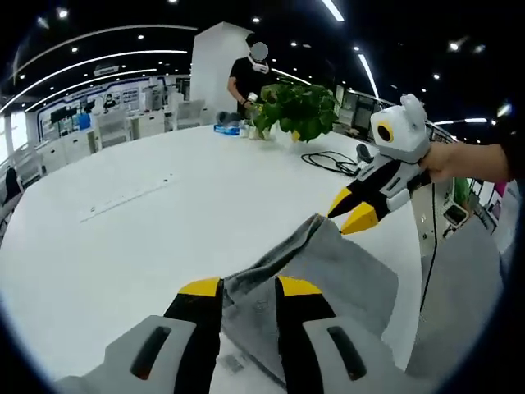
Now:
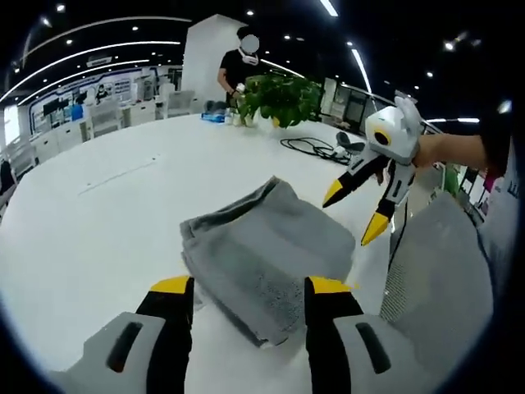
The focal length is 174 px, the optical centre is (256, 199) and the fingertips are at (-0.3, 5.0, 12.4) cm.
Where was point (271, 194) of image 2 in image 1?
[315, 236]
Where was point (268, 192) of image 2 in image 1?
[312, 235]
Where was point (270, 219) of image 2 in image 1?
[313, 268]
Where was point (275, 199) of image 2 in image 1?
[319, 242]
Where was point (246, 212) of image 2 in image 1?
[288, 262]
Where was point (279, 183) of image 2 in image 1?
[323, 222]
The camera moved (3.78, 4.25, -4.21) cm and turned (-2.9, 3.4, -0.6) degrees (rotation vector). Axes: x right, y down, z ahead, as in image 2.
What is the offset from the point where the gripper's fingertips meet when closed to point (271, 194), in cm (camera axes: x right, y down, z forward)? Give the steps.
Same point in image 1: (315, 236)
Lens distortion: small
With the camera's turn undone = (315, 236) rotated by (2.9, -3.4, 0.6) degrees = (303, 227)
Parallax in y = 227 - 194 = 33 px
Pixels from centre = 227 - 199 = 28 px
Depth = (focal length * move down - pixels from centre * move ahead) / parallax = (174 * 4.25 - 28 * (-4.21)) / 33 = (739.5 - (-117.88)) / 33 = 857.38 / 33 = 26.0 cm
Right of the camera = (x - centre x) * depth / focal length = (271 - 256) * 26.0 / 174 = 2.2 cm
Down from the camera = (y - centre y) * depth / focal length = (194 - 199) * 26.0 / 174 = -0.7 cm
From the fingertips = (right, down, depth) - fingertips = (2.2, -0.7, 26.0) - (-0.3, 5.0, 12.4) = (2.5, -5.7, 13.6) cm
If I closed now, would that point be between the fingertips? no
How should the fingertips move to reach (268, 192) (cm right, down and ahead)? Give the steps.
Same point in image 1: (312, 235)
Lens distortion: small
With the camera's turn undone = (312, 235) rotated by (2.9, -3.4, 0.6) degrees = (300, 226)
Parallax in y = 226 - 192 = 34 px
Pixels from centre = 226 - 199 = 27 px
Depth = (focal length * move down - pixels from centre * move ahead) / parallax = (174 * 4.25 - 27 * (-4.21)) / 34 = (739.5 - (-113.67)) / 34 = 853.17 / 34 = 25.1 cm
Right of the camera = (x - centre x) * depth / focal length = (268 - 256) * 25.1 / 174 = 1.7 cm
Down from the camera = (y - centre y) * depth / focal length = (192 - 199) * 25.1 / 174 = -1.0 cm
From the fingertips = (right, down, depth) - fingertips = (1.7, -1.0, 25.1) - (-0.3, 5.0, 12.4) = (2.0, -6.0, 12.7) cm
If I closed now, would that point be between the fingertips? no
